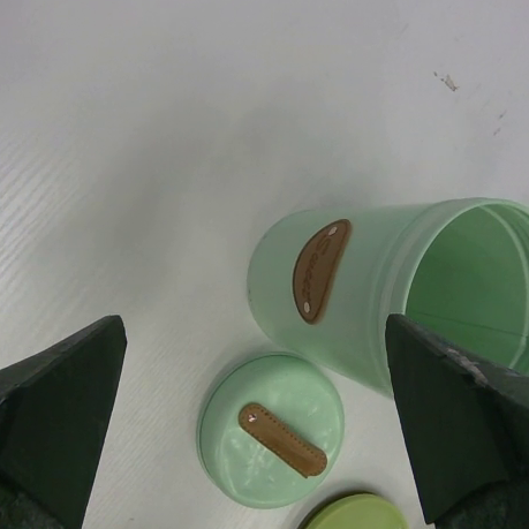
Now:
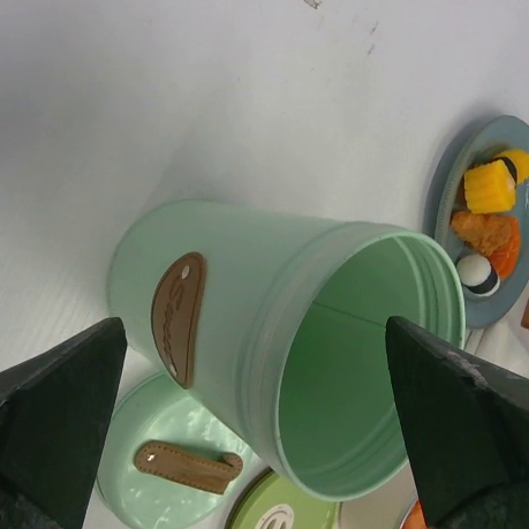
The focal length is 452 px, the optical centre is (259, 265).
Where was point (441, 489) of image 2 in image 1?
on the gripper
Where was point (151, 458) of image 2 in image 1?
[252, 419]
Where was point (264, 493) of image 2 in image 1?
[337, 511]
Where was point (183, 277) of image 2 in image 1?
[331, 234]
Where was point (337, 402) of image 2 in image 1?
hidden
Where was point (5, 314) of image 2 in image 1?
[176, 260]
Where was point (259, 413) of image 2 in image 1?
[384, 316]
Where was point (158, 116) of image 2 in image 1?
[318, 144]
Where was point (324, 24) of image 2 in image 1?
[458, 104]
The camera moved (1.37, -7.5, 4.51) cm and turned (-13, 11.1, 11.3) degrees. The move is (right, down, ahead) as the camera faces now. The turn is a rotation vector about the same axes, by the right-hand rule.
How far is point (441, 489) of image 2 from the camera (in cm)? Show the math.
In image 1: it moves with the camera, so can't triangulate
Estimated depth ≈ 10.2 cm
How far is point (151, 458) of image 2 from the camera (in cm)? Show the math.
In image 1: (252, 419)
Lens distortion: small
Without the rotation = (252, 419) rotated by (13, -11.1, -11.3) degrees = (186, 320)
Parallax in y = 320 - 458 = -138 px
Pixels from centre = 320 - 265 = 55 px
Depth = (focal length × move down - pixels from centre × move ahead) / parallax = (452 × (-7.5) - 55 × 4.51) / (-138) = (-3390 - 248.05) / (-138) = -3638.05 / (-138) = 26.4 cm
